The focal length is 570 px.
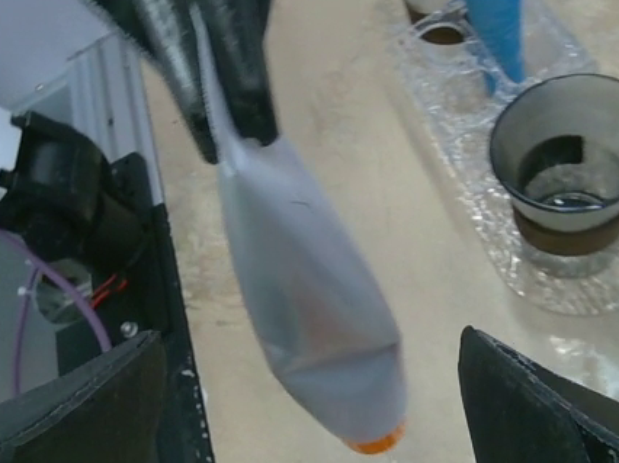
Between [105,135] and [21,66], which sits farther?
[21,66]

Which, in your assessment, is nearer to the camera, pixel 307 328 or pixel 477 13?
pixel 307 328

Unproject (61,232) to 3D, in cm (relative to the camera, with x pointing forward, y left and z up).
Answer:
(42.0, 18.2, -0.1)

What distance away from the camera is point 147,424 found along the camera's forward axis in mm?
127

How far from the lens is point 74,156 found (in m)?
0.420

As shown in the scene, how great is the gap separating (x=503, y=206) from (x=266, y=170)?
1.151ft

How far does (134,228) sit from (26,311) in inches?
5.73

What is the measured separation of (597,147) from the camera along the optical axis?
13.08 inches

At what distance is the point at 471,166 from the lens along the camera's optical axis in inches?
16.93

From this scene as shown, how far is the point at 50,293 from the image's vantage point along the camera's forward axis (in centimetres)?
52.6

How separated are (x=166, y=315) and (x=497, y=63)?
319 mm

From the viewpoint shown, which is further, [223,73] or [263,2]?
[263,2]

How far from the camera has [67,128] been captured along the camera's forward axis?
427 millimetres

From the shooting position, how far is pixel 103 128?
0.618 metres

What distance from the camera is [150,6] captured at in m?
0.086

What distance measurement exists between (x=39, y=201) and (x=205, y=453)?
214mm

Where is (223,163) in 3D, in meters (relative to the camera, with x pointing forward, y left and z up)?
(0.085, 0.013, 0.010)

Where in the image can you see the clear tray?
(522, 285)
